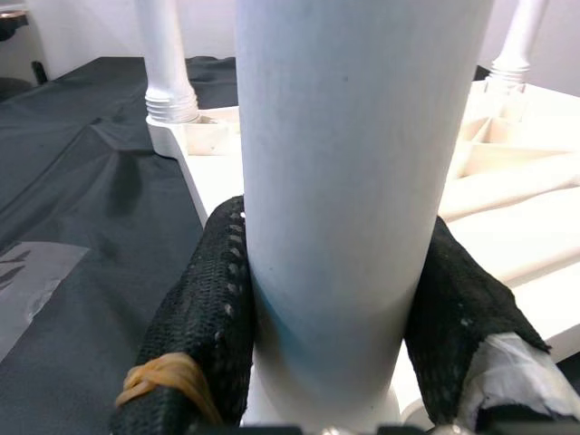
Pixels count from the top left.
the spot at (x=347, y=391) or the spot at (x=116, y=258) farther away - The spot at (x=116, y=258)
the spot at (x=8, y=293) depth value - 20.7 cm
measured depth of the spot at (x=439, y=414) - 6.3 cm
distance camera to the spot at (x=263, y=188) - 5.7 cm
